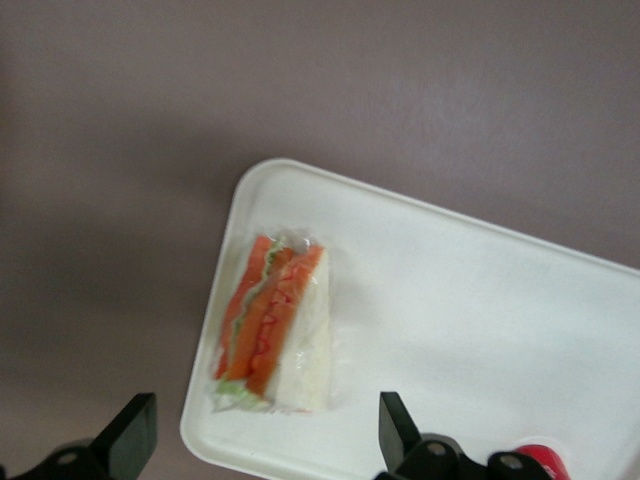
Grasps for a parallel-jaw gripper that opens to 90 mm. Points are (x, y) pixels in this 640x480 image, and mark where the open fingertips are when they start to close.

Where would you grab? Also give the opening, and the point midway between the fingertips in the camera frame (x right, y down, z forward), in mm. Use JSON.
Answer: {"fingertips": [[205, 371], [323, 374]], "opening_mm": 71, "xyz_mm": [-35, 76, 231]}

